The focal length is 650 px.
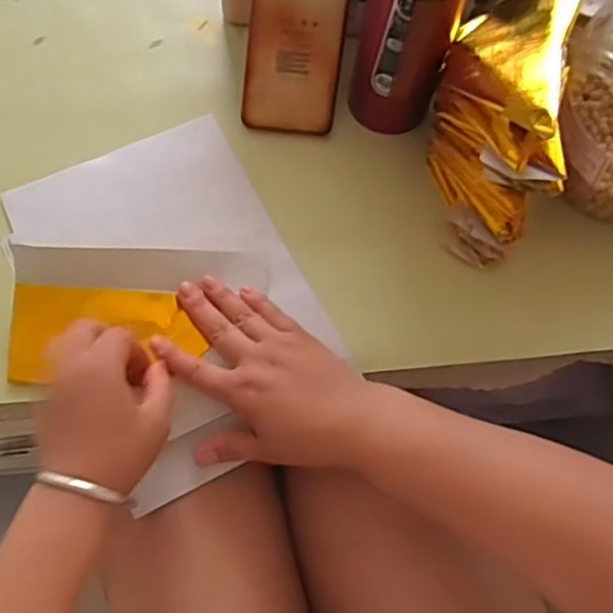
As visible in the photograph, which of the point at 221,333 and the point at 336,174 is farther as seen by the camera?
the point at 336,174

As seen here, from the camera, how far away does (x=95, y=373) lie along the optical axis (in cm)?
39.3

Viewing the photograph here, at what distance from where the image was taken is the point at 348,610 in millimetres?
469

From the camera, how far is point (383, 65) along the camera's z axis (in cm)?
49.5

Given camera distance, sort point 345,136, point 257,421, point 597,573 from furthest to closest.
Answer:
point 345,136 > point 257,421 > point 597,573

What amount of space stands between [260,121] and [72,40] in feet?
0.661

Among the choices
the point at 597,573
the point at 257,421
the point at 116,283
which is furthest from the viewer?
the point at 116,283

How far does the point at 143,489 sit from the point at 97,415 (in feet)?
0.315

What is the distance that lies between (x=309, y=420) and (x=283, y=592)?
15.5 centimetres

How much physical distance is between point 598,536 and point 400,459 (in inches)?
4.32

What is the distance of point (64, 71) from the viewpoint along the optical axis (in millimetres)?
584

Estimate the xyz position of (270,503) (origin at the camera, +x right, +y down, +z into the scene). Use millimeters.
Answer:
(-29, 154, 501)

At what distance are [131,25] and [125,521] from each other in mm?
440

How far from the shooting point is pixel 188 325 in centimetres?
49.0

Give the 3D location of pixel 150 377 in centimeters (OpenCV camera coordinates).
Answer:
(-10.8, 4.9, 44.0)

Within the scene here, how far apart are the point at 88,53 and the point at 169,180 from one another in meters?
0.172

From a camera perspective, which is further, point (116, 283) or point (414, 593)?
point (116, 283)

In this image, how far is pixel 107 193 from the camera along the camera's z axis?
519 mm

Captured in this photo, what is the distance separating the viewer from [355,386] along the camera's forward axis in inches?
16.61

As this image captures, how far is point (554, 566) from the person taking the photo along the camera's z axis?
356 millimetres

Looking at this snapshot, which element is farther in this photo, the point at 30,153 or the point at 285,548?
the point at 30,153

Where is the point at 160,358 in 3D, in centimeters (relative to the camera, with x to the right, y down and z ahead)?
(-10.6, 3.8, 46.4)

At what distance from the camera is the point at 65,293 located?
48.4 cm
